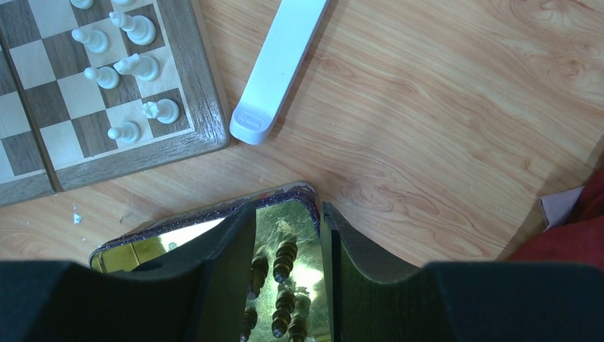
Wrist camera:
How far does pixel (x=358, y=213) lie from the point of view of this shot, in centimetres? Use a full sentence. Pixel (x=358, y=213) is at a depth of 26.0 cm.
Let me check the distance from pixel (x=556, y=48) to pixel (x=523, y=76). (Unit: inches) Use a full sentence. The distance from pixel (x=556, y=48) to pixel (x=523, y=76) is 1.1 in.
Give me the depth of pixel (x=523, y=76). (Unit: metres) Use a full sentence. Seen from the camera, pixel (x=523, y=76) lies at a depth of 0.235 m.
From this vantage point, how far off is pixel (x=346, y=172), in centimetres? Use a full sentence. The distance between the lens and pixel (x=346, y=172) is 25.5 cm.
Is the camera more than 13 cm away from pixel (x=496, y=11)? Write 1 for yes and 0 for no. 1
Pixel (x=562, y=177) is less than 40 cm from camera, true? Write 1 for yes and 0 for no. 1
